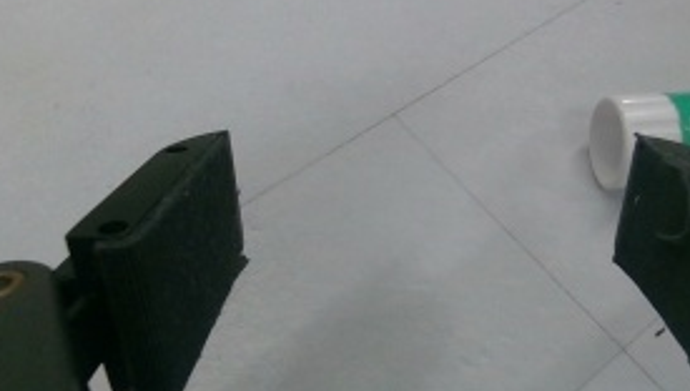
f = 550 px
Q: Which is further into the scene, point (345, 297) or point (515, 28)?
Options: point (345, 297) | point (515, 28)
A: point (515, 28)
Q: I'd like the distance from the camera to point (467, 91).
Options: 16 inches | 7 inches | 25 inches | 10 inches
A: 7 inches
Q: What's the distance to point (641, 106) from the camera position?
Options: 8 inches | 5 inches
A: 5 inches
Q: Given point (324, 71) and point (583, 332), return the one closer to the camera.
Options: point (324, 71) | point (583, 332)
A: point (583, 332)
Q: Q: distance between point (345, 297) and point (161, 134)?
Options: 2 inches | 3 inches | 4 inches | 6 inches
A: 3 inches
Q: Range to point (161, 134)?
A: 7 inches.
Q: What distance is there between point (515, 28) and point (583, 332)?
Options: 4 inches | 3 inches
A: 4 inches
